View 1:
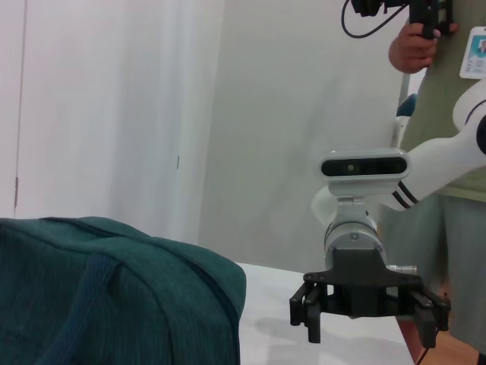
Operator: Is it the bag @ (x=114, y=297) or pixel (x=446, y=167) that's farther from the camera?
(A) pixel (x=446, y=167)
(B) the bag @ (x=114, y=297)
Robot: A
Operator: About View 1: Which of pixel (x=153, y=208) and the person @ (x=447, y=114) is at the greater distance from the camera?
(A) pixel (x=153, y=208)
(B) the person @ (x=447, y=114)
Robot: A
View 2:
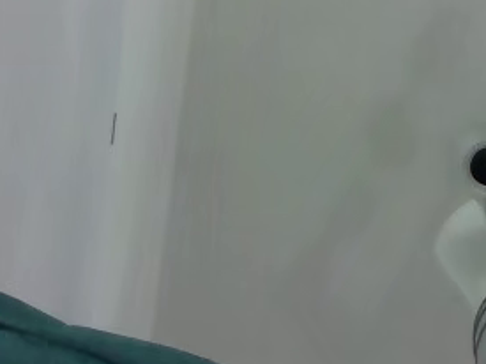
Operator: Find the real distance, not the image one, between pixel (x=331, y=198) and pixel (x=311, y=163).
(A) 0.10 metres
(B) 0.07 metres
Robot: B
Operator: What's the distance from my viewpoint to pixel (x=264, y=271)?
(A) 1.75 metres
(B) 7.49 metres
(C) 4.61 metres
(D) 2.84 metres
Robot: A
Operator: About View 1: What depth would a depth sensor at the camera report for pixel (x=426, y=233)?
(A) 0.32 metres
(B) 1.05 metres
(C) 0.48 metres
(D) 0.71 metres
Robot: B
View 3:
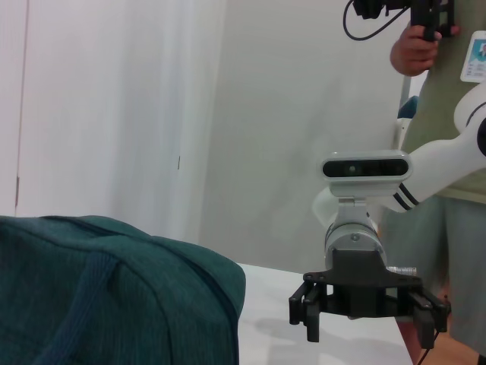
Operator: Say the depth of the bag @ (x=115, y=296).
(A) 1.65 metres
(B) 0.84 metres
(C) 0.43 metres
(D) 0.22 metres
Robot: D
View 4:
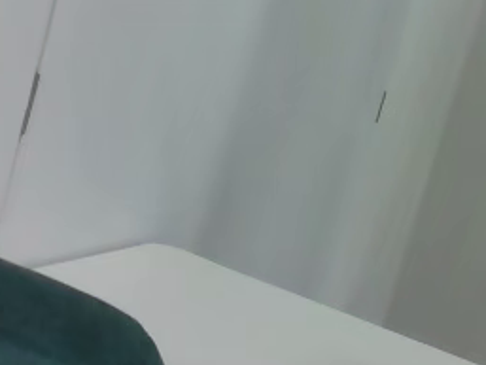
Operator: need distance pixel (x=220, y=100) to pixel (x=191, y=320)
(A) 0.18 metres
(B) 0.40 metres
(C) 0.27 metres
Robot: C
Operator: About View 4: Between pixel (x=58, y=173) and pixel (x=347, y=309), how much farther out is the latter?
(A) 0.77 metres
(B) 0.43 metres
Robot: A
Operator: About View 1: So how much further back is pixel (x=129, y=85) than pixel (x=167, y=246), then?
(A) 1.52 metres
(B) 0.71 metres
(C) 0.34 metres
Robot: B
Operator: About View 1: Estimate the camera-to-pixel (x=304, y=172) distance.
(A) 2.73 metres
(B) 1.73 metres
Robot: B
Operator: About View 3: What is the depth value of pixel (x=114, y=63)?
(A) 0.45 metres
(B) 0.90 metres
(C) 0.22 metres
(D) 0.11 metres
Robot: B
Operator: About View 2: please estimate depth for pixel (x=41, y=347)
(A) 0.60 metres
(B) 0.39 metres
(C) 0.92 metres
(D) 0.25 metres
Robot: D
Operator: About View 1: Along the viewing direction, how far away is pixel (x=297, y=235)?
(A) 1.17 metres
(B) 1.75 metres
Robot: B
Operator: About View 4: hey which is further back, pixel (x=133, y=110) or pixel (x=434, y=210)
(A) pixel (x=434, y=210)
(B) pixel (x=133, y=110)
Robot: A
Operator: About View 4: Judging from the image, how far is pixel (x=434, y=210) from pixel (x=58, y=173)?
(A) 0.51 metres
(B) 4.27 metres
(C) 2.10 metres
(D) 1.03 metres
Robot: D
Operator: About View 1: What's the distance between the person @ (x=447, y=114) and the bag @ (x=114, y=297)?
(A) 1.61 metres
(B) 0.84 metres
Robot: B
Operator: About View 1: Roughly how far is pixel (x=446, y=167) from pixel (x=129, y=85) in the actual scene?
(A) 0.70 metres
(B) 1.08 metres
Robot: A
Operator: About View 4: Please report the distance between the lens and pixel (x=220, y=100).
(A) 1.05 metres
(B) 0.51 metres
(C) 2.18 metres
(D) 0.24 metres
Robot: A
